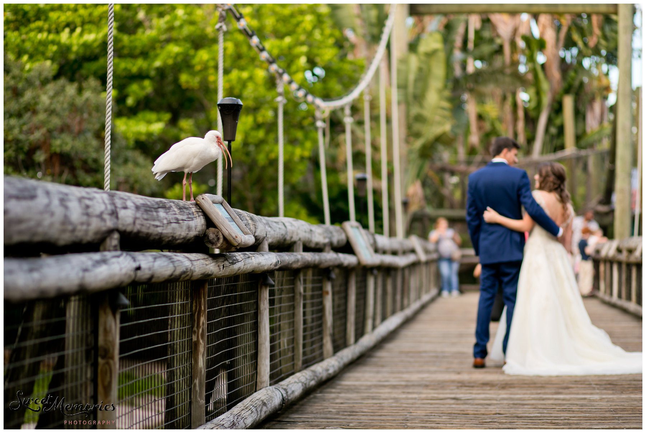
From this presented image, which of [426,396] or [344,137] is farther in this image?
[344,137]

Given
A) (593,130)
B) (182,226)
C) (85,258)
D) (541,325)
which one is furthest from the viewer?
(593,130)

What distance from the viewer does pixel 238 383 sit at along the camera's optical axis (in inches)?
114

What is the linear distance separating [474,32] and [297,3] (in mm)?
7634

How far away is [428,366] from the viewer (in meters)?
4.61

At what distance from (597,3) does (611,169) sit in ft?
15.7

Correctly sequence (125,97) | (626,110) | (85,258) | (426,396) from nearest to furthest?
(85,258) < (426,396) < (626,110) < (125,97)

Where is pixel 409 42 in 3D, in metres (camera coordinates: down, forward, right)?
(-3.33, 13.97, 1.66)

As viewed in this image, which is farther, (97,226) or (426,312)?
(426,312)

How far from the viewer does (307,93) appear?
18.9 ft

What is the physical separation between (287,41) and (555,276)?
11.7m

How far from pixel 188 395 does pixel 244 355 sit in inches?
23.7

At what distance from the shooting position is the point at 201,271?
2.30 m

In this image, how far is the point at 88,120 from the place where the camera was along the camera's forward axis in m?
13.9

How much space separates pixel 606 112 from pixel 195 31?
1450 cm

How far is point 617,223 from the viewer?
34.2ft

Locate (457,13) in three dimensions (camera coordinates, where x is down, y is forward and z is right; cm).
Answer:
(-302, 1090, 200)

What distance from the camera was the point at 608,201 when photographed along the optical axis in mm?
15875

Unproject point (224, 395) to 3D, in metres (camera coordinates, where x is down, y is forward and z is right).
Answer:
(0.66, 2.71, -0.36)

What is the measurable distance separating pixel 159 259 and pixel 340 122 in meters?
13.8

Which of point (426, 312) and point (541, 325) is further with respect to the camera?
point (426, 312)

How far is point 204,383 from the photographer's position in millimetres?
2438

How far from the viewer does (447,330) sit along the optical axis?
6844mm
